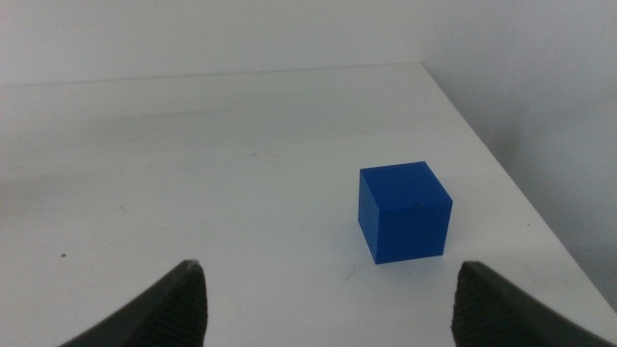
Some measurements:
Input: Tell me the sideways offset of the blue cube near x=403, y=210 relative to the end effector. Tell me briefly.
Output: 5 centimetres right, approximately.
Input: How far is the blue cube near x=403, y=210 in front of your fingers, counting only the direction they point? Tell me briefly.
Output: Around 16 centimetres forward.
